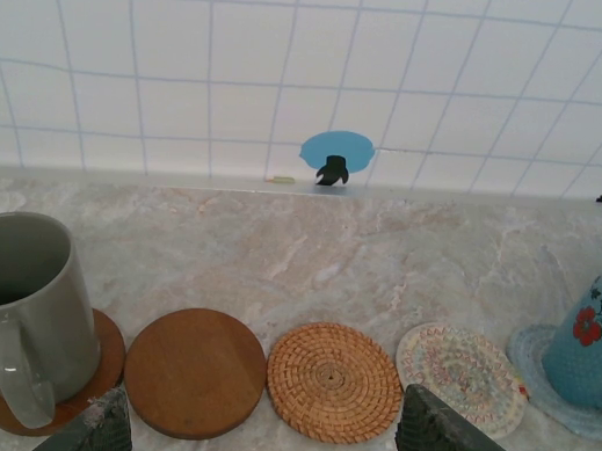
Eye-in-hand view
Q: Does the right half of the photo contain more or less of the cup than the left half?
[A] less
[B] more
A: B
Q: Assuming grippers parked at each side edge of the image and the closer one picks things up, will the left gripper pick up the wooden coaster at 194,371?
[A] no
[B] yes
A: B
